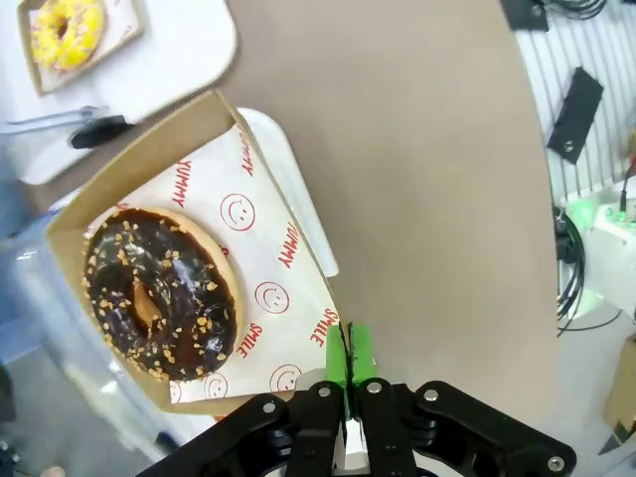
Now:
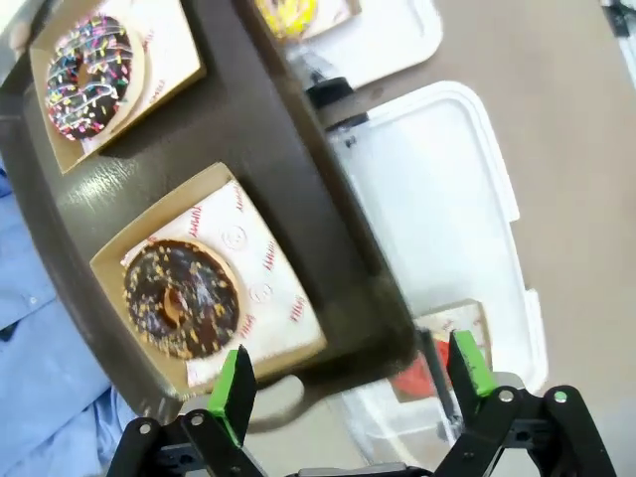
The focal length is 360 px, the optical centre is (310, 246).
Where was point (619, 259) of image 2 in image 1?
[518, 306]
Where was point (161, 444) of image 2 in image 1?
on the gripper
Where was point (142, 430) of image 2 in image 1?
on the gripper
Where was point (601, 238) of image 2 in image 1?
[493, 283]
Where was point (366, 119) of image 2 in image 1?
hidden
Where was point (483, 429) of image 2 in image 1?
on the gripper
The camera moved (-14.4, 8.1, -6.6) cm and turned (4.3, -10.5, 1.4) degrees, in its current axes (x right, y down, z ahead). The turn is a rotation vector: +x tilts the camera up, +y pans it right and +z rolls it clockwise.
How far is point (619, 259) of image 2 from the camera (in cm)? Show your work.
Match in image 1: (518, 306)
Lens distortion: too large to triangulate
Estimated depth ~ 42.6 cm
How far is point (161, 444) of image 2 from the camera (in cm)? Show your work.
Match in image 1: it moves with the camera, so can't triangulate
Estimated depth ~ 9.3 cm
